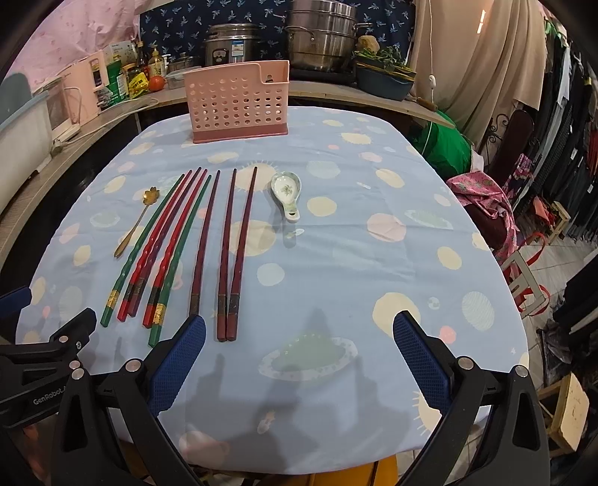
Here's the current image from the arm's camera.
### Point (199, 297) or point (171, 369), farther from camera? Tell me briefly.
Between point (171, 369) and point (199, 297), the one that lies farther from the camera is point (199, 297).

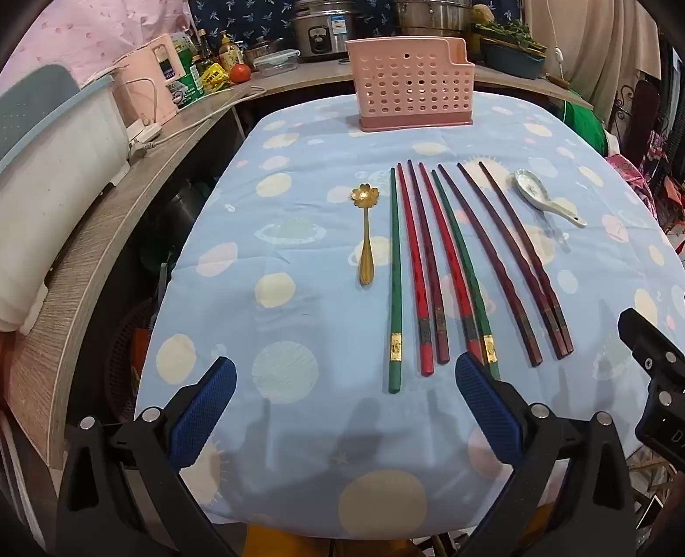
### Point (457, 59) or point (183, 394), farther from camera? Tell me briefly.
Between point (183, 394) and point (457, 59), the one that lies farther from the camera is point (457, 59).

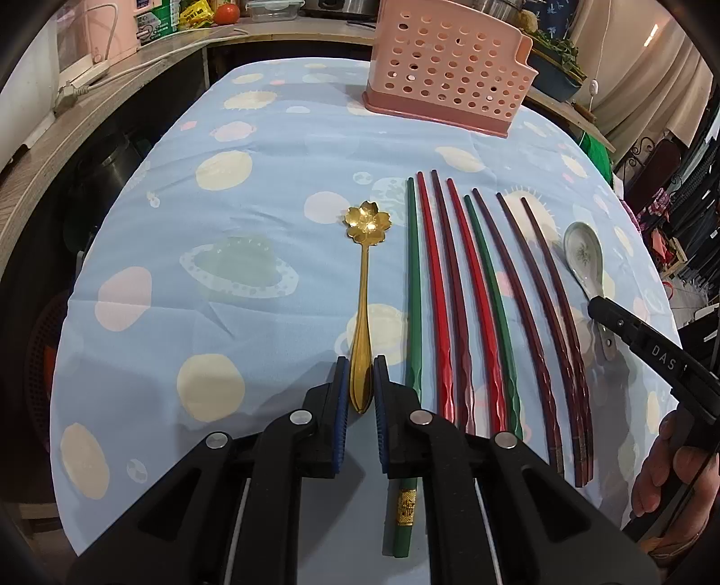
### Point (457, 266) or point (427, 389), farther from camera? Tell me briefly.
Between point (427, 389) and point (457, 266), the one that lies farther from the camera is point (457, 266).

